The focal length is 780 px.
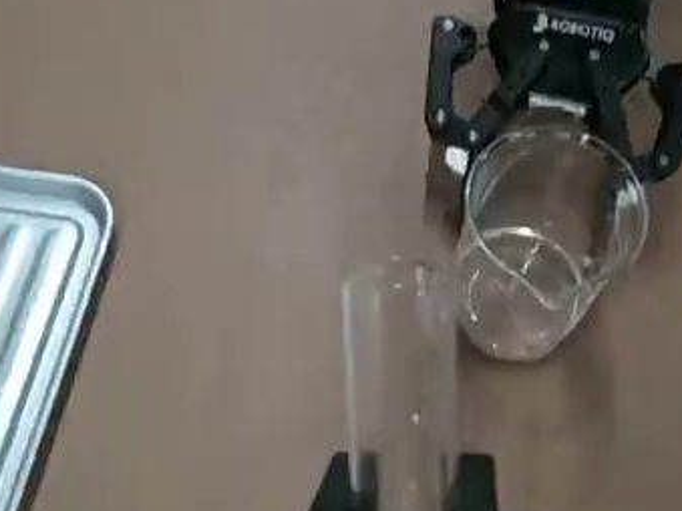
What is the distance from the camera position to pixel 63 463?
14.49 inches

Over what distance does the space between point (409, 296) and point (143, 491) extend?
261 mm

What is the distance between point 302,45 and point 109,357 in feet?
0.689

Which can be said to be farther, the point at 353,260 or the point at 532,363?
the point at 353,260

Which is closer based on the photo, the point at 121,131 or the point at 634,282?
the point at 634,282

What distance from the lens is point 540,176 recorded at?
35.9 cm

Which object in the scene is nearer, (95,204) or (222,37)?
(95,204)

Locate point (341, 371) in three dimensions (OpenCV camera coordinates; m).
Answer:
(0.001, 0.056, 0.385)

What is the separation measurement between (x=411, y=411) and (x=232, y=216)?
29.6cm

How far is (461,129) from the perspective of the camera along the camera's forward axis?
38.2cm

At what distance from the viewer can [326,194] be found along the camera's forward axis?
427 mm

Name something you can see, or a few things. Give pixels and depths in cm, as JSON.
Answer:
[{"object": "test tube", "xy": [399, 445], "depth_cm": 13.7}]

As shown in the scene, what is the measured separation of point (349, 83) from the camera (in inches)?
18.09

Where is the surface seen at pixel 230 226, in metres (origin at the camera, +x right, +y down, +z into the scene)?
(-0.056, -0.015, 0.419)

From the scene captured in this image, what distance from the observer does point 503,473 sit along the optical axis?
1.188ft

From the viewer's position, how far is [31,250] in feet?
1.336

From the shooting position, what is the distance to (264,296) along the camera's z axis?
1.317 ft

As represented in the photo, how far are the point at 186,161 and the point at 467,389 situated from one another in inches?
7.61
